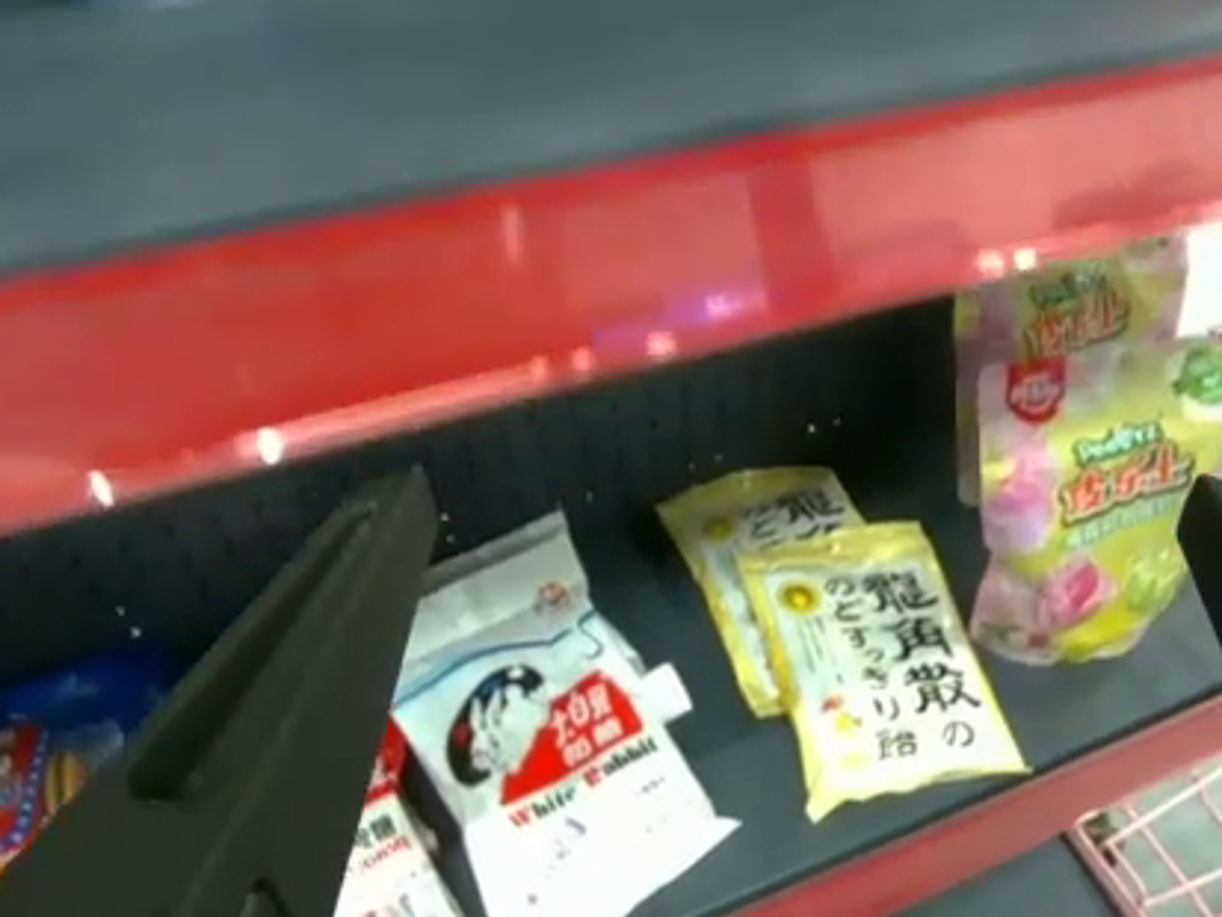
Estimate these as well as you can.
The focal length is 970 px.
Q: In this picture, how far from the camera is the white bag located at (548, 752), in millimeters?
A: I'd estimate 524 millimeters.
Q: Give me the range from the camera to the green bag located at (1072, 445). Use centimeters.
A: I'd say 53.3 centimeters.
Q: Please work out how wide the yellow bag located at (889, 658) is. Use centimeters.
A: About 12.5 centimeters.
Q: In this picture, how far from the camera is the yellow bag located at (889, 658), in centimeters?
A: Roughly 59.0 centimeters from the viewpoint.
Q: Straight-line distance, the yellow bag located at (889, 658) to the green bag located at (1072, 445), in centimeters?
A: Straight line: 16.5 centimeters.
